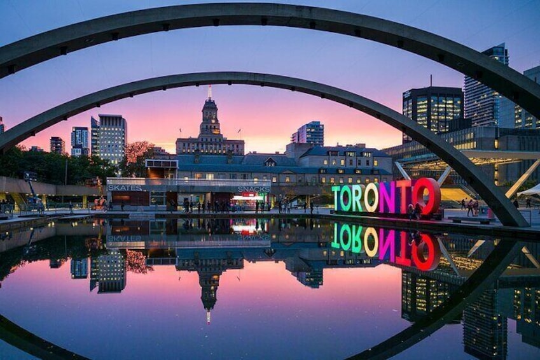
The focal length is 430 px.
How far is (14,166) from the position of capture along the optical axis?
6512cm

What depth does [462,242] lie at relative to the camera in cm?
2030

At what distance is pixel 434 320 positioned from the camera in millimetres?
7305

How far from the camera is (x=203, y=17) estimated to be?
44.4 ft

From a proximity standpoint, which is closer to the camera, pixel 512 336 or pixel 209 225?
pixel 512 336

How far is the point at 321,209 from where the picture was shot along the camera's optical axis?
223 feet

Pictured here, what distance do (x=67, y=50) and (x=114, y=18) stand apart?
6.80 ft

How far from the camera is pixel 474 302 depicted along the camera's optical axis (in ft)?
27.7

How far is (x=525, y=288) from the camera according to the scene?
32.5 ft

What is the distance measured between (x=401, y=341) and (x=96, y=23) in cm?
1245

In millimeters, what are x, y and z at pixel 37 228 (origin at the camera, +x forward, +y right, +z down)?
(29484, -15787, 3287)

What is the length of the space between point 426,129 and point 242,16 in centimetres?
1649

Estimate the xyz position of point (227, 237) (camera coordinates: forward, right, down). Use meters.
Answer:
(22.88, -2.25, 3.05)

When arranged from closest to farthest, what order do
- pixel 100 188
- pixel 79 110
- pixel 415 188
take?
pixel 79 110 → pixel 415 188 → pixel 100 188

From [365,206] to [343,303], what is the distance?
103ft

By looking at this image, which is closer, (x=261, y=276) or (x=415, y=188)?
(x=261, y=276)

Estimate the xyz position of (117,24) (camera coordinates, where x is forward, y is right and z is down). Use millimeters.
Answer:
(13281, -4676, -4754)

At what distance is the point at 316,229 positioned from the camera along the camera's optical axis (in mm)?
29656

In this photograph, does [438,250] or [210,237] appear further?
[210,237]

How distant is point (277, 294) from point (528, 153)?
111 ft

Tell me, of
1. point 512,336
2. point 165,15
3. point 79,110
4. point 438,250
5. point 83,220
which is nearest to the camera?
point 512,336

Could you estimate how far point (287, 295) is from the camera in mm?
9305

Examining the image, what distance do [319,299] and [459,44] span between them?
39.9ft
